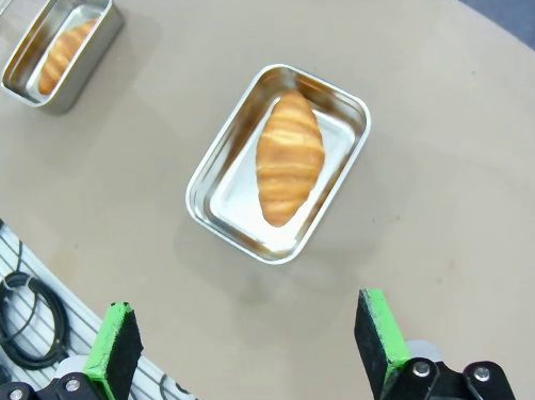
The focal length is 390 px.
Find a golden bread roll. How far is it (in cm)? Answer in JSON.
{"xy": [290, 153], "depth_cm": 37.1}
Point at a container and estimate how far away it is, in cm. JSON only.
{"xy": [222, 196], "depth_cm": 43.0}
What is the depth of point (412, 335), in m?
0.376
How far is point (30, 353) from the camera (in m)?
0.620
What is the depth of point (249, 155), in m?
0.429
